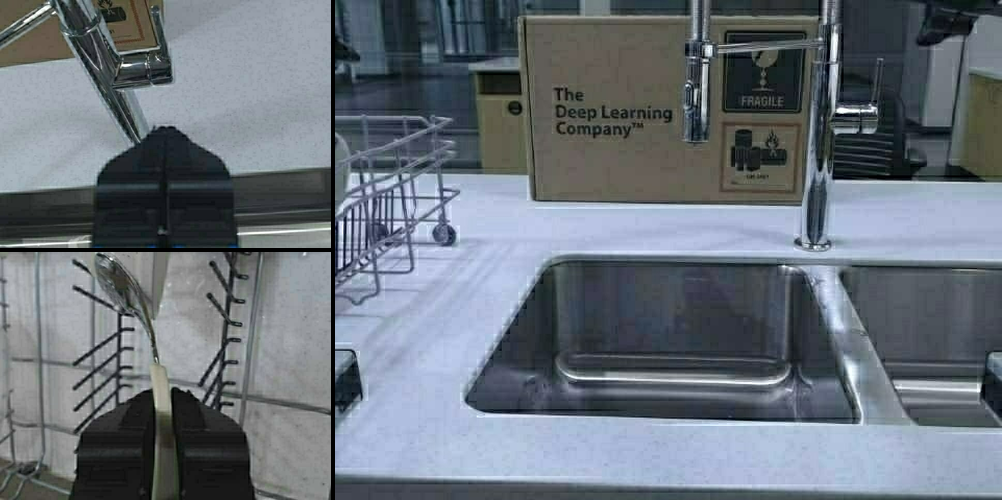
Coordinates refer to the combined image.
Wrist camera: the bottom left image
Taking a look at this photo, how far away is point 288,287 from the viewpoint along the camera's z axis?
0.847 feet

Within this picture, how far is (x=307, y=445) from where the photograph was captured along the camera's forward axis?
278mm

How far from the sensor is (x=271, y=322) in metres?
0.268

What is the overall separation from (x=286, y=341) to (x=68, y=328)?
0.678ft

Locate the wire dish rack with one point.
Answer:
[100, 357]

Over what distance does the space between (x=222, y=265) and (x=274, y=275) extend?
4.1cm

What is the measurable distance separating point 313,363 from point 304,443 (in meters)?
0.066

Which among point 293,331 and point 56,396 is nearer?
point 293,331

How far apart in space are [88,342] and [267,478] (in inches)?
8.23

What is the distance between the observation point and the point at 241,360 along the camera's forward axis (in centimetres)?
28.3

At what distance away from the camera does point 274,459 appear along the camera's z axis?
293 millimetres

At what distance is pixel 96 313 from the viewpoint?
1.070 ft

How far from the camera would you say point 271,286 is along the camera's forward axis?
26.3 cm

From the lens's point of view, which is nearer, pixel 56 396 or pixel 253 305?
pixel 253 305

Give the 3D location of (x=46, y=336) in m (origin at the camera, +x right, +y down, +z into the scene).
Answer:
(-0.124, -0.052, 0.357)

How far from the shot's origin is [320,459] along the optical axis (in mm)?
276

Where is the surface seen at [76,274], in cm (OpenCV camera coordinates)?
(-8.5, -10.6, 32.4)
